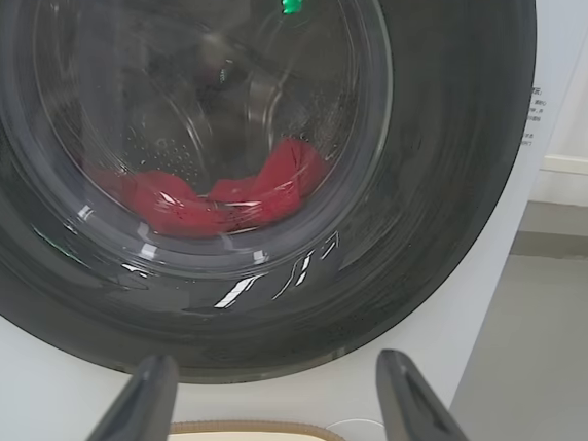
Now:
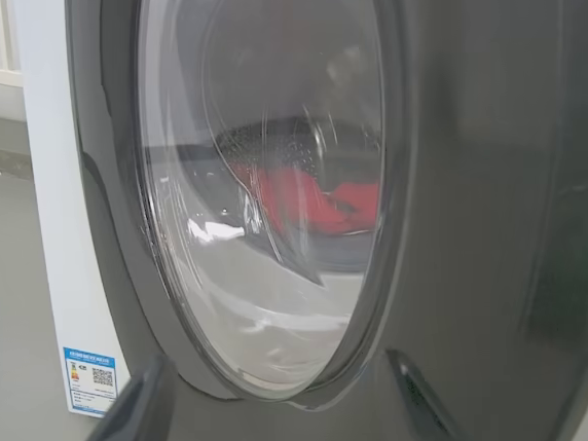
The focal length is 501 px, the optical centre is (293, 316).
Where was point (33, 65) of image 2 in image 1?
out of view
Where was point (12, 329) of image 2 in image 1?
out of view
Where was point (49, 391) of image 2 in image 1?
out of view
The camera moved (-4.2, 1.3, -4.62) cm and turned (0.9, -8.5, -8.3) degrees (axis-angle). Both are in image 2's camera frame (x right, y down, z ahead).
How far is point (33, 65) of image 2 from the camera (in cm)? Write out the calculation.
Match in image 1: out of view, so can't triangulate
Depth ≈ 43.1 cm
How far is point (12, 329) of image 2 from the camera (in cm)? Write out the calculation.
Match in image 1: out of view, so can't triangulate
Depth ≈ 85.5 cm
